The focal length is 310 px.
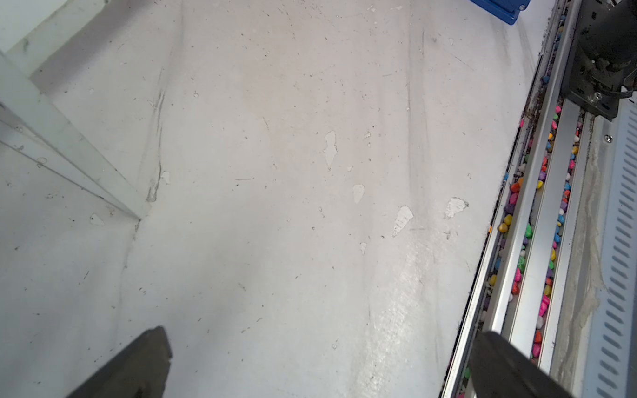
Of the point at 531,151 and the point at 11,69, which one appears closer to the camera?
the point at 11,69

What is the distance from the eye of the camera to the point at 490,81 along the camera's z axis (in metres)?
0.358

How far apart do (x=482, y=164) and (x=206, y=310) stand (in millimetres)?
289

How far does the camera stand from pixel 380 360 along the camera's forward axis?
0.253m

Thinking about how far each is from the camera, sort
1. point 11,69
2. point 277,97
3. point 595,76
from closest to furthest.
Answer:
point 11,69 → point 277,97 → point 595,76

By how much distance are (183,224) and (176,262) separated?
0.089ft

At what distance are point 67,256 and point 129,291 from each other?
1.98 inches

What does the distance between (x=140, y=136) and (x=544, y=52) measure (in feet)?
1.589

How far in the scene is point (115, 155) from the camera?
257mm

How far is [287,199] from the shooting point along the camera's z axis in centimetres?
27.3

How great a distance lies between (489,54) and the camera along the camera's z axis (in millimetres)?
370

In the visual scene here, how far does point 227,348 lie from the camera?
0.236 m

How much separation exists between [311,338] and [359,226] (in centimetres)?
9.2

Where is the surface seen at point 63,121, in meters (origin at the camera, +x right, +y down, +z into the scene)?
(-0.104, -0.030, 0.128)

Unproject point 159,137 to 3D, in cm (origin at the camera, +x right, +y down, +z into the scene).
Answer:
(-13.6, -5.0, 26.7)

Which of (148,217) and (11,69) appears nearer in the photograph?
(11,69)

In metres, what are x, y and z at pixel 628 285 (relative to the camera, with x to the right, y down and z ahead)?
(0.308, 0.079, 0.311)

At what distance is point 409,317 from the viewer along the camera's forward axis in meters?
0.266

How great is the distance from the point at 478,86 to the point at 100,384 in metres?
0.398

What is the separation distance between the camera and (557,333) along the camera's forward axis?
0.288m

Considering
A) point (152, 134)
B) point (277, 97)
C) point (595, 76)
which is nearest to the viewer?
point (152, 134)

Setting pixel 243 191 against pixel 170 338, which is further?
pixel 243 191

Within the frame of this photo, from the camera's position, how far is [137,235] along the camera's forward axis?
244mm
